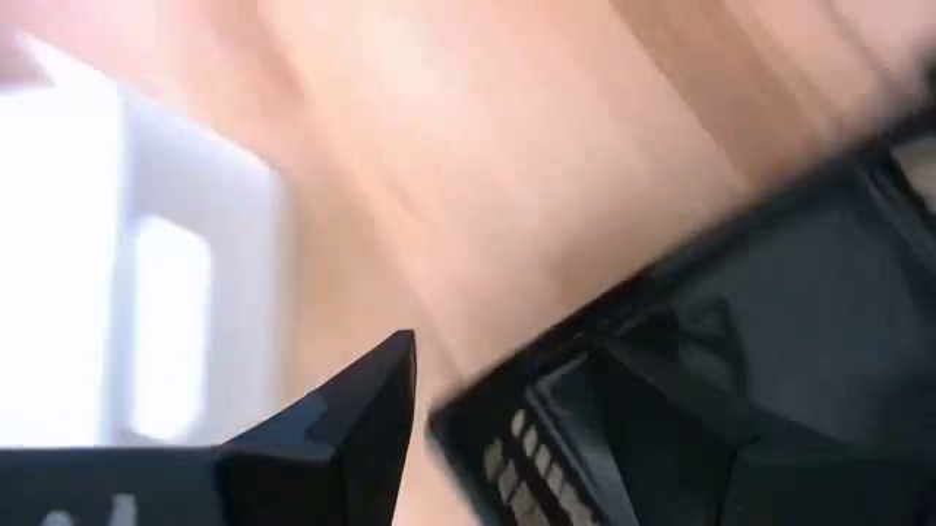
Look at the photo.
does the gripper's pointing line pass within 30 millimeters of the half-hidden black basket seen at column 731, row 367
no

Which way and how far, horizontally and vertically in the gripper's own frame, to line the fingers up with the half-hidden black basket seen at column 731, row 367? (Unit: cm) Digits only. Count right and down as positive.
7.3, 2.6

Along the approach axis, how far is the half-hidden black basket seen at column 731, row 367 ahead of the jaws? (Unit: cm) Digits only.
3.2

